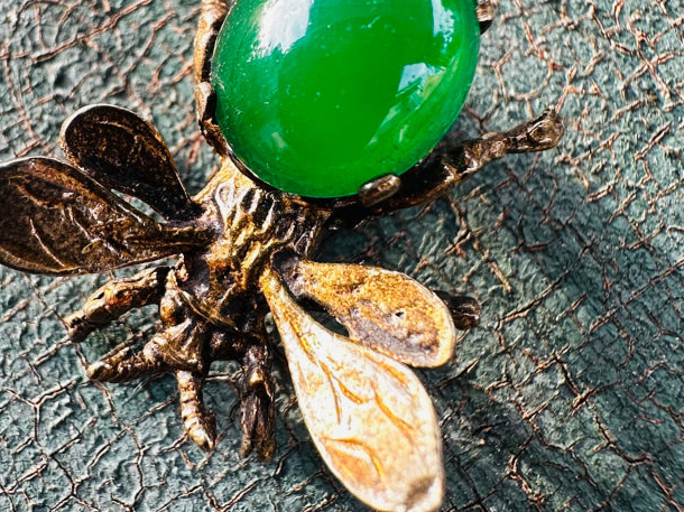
Give me the direct distance from the dark patinated wing at (59, 222) to the insect thorax at (246, 244). Use cm. Roughly is fine.
~1 cm
